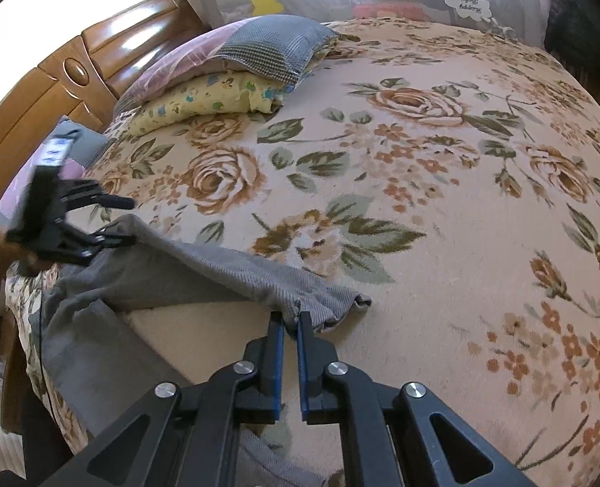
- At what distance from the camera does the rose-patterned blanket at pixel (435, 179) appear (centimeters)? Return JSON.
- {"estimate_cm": 25.2}
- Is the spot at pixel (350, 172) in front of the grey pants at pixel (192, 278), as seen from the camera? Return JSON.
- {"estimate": false}
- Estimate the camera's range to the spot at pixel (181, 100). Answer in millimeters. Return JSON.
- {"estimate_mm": 438}
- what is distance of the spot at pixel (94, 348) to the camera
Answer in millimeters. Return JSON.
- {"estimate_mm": 225}
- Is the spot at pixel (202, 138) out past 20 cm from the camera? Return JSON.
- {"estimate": true}
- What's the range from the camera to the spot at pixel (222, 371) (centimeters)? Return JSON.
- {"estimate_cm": 7.3}
